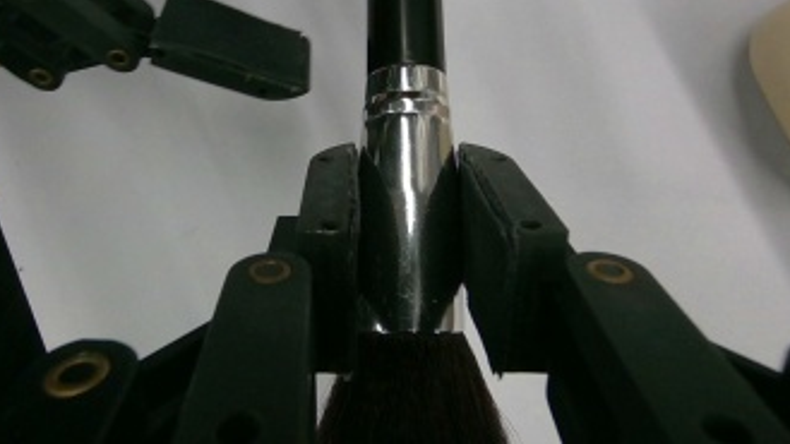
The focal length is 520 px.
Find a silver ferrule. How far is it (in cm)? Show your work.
Pixel: (409, 253)
Opposite edges: (409, 66), (409, 330)
Span in pixels = 330 - 66 = 264 px
Real span ≈ 4.1 cm
Depth = focal length * real span / span in pixels = 520 * 4.1 / 264 = 8.1 cm
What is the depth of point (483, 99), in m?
0.204
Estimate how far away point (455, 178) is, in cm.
8.6
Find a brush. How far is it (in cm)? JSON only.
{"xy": [409, 399], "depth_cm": 6.9}
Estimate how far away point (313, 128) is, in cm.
20.6
